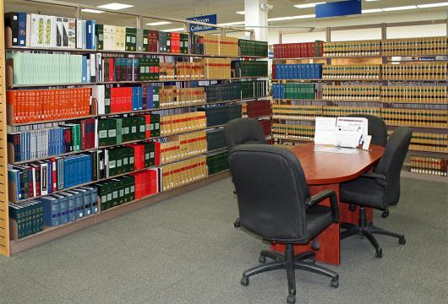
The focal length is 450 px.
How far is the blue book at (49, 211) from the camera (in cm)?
434.4
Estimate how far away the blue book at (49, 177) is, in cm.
430.9
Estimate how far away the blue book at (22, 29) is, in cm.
396.1
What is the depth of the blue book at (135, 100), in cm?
522.7
